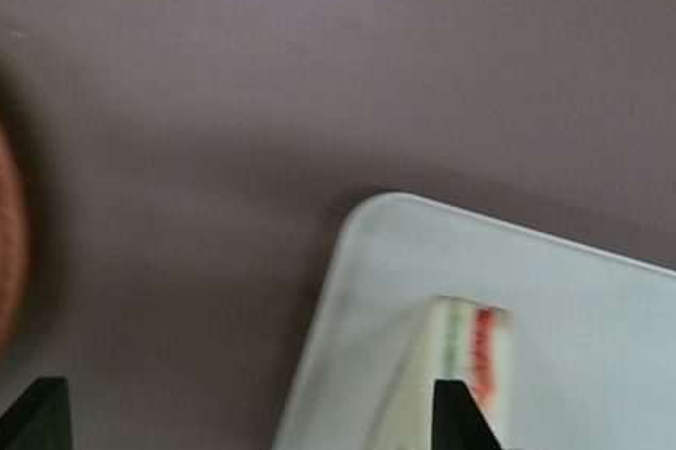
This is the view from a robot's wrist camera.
<question>How much more must the gripper move forward for its fingers to be level with the tray near <632, 403>?</question>
<answer>around 22.3 cm</answer>
<question>On which side, left or right, of the fingers is the tray near <632, 403>?</question>
<answer>right</answer>
<question>Where does the tray near <632, 403> lie vertically with respect to the gripper's line of approach, according to the wrist camera?</question>
<answer>12.8 cm down</answer>
